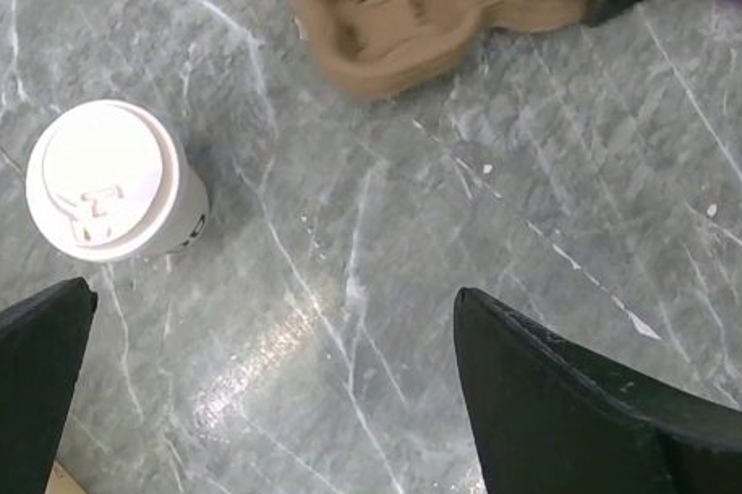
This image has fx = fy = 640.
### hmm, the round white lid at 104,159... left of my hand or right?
Left, that's it.

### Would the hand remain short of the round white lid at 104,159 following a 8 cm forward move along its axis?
yes

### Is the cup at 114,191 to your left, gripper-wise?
yes

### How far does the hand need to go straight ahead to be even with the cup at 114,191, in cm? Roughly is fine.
That'd be 14 cm.

